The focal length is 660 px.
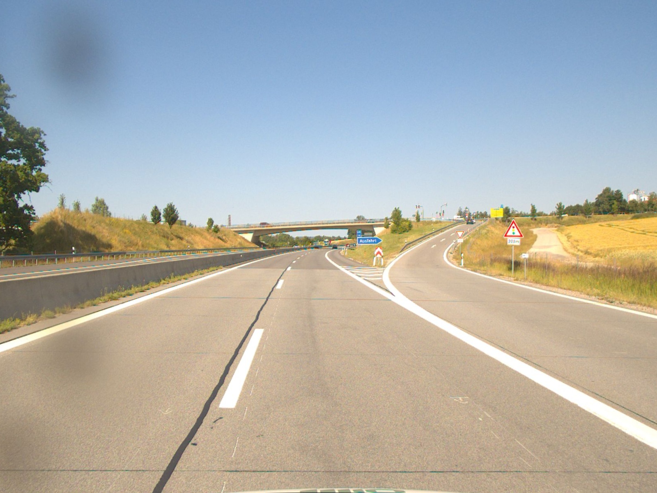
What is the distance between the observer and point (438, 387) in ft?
24.2

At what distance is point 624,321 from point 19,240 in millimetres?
65723

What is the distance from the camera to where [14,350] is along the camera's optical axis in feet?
30.8

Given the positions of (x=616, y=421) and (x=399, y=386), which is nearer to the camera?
(x=616, y=421)

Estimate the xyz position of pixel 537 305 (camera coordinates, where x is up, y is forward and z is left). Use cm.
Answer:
(-149, 1758, -552)

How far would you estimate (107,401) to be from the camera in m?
6.48

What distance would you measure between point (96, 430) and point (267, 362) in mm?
3464

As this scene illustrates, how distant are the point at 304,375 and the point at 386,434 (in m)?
2.48

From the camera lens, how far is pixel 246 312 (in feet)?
49.6

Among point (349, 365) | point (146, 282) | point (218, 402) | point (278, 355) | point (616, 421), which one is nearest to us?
point (616, 421)

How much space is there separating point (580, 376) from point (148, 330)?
714cm

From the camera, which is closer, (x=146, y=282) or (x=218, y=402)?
(x=218, y=402)

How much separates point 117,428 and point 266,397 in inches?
67.0

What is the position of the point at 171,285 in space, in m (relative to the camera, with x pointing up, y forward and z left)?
(-1.35, 24.17, 5.77)

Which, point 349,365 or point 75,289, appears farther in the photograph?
point 75,289

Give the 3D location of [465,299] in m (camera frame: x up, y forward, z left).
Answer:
(-1.48, 19.55, -4.00)

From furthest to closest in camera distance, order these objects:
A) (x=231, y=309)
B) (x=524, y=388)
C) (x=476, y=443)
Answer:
(x=231, y=309) > (x=524, y=388) > (x=476, y=443)

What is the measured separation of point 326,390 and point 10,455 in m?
3.22

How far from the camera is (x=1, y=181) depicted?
64307mm

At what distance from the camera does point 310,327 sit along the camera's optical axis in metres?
12.4

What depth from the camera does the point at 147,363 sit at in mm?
8415

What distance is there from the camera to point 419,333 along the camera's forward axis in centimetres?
1185

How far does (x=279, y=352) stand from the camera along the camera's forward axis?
9517 millimetres
